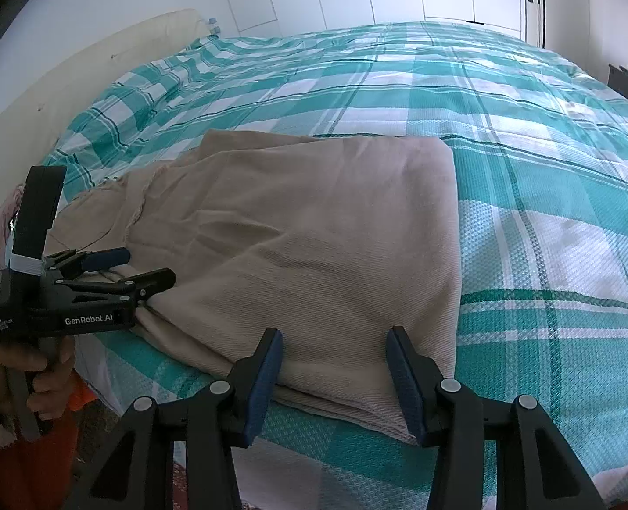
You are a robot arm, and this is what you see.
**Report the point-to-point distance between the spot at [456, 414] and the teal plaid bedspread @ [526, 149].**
Approximately 26cm.

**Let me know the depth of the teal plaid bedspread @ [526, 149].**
Approximately 19cm.

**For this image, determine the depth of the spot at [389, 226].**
Approximately 17cm.

